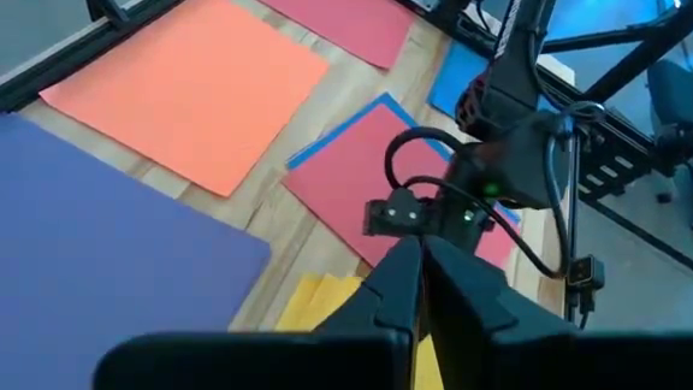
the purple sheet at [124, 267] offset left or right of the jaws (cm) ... left by 26.9
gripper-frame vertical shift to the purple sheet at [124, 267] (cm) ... down by 14.6
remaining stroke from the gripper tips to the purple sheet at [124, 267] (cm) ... 23.2
